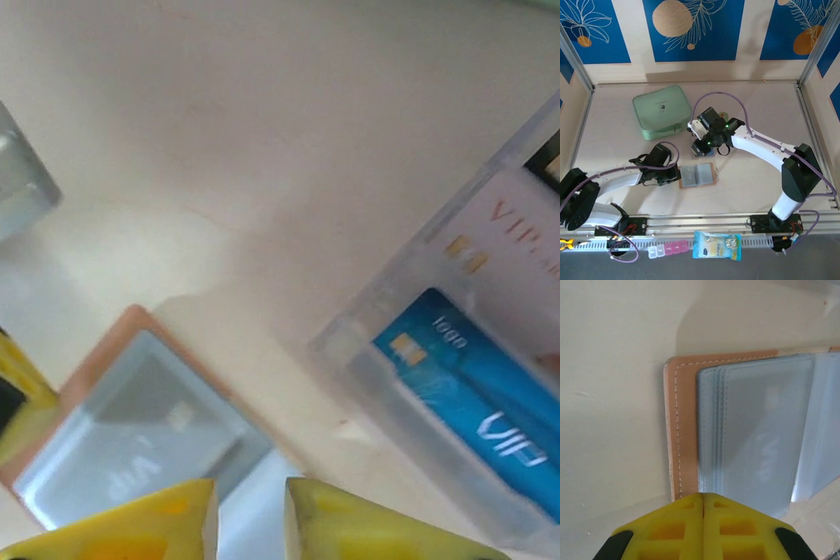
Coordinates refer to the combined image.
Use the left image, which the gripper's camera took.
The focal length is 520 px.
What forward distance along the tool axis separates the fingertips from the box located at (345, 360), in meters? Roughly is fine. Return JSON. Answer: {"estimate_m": 0.11}
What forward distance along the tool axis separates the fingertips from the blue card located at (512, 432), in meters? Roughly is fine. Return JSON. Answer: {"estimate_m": 0.06}
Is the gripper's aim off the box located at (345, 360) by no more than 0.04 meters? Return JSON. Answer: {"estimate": false}
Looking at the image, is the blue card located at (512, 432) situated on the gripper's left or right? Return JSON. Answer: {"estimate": "right"}
